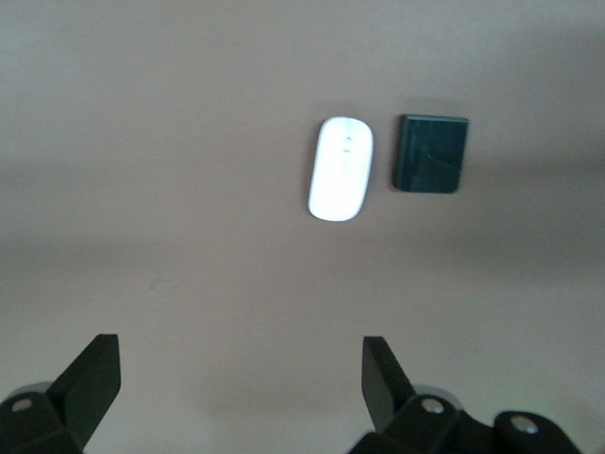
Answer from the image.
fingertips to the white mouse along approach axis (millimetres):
274
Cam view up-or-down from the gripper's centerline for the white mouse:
up
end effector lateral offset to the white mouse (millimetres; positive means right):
91
